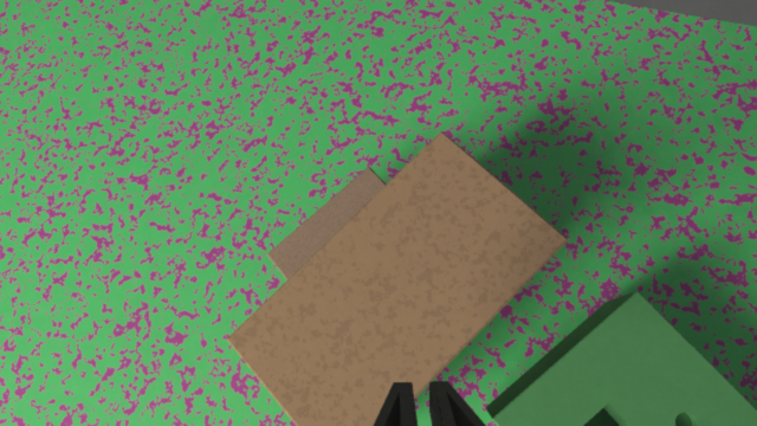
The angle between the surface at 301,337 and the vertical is 90 deg.
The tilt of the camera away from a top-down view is 18 deg.
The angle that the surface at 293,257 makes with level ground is 0 deg.
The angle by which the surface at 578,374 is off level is 0 deg.
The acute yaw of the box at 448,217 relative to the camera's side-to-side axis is 44 deg.
